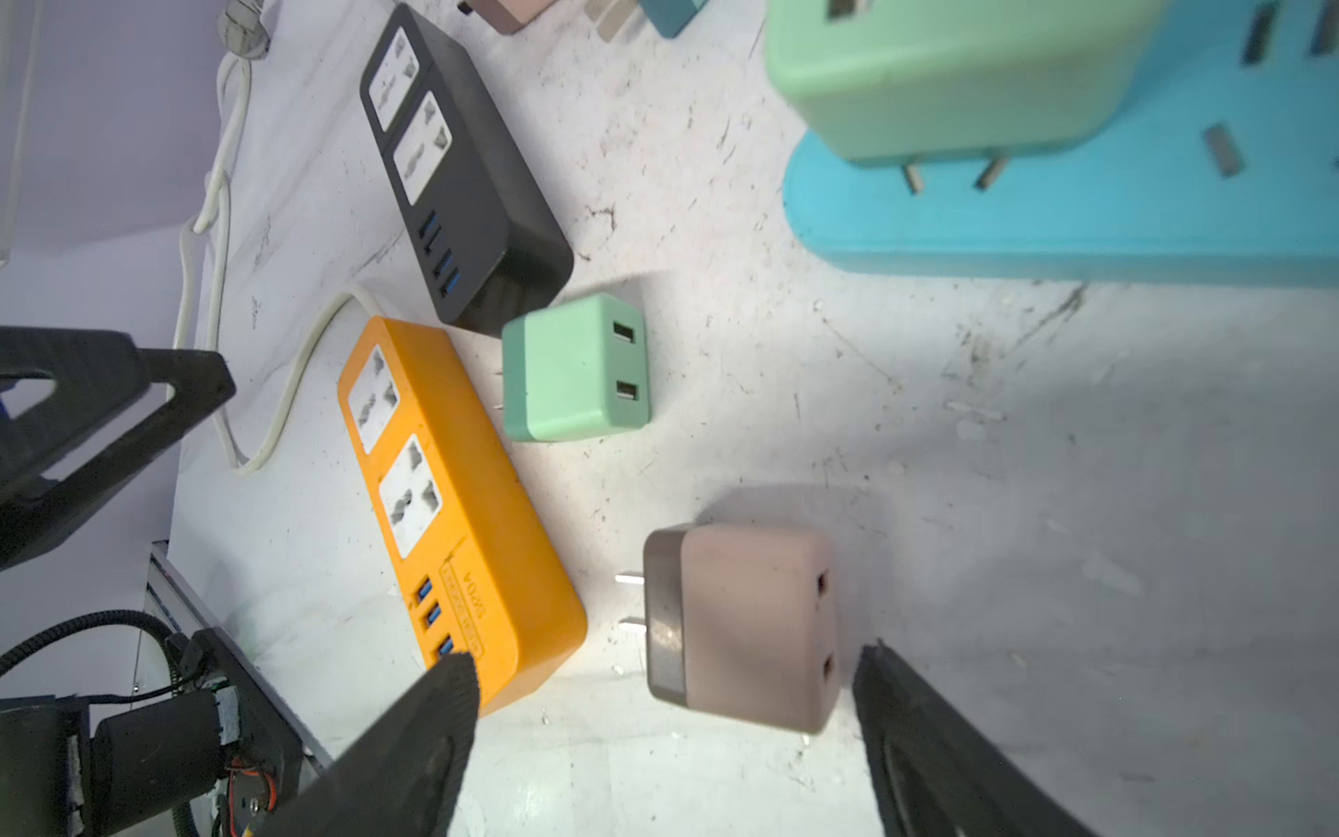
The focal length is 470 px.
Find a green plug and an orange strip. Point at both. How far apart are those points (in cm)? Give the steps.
Green plug: at (577, 365), depth ≈ 14.7 cm
Orange strip: at (448, 494), depth ≈ 17.0 cm
Difference in the image plane ≈ 6.5 cm
Depth difference = 17.0 − 14.7 = 2.3 cm
Total distance = √(difference in the image plane² + depth difference²) = √(6.5² + 2.3²) = 6.9 cm
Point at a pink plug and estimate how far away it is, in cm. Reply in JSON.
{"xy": [745, 624], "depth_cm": 11.0}
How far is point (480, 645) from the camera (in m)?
0.154
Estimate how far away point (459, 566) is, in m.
0.163
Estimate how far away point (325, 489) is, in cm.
29.3
